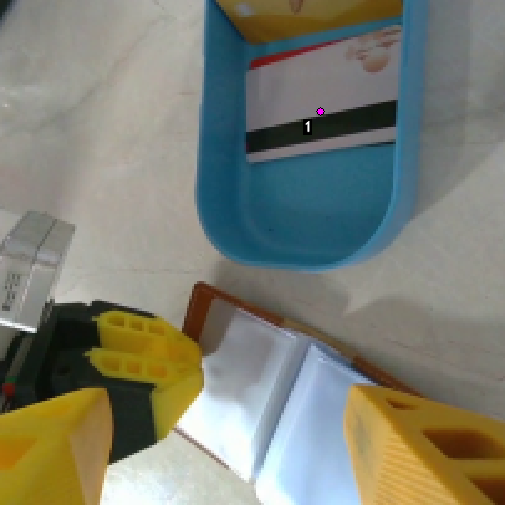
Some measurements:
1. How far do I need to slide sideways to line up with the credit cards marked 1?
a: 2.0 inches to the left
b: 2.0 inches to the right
b
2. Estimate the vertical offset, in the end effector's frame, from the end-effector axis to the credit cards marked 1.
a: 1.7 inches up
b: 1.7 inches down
a
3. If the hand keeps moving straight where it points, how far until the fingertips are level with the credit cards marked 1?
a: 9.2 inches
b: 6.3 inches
b
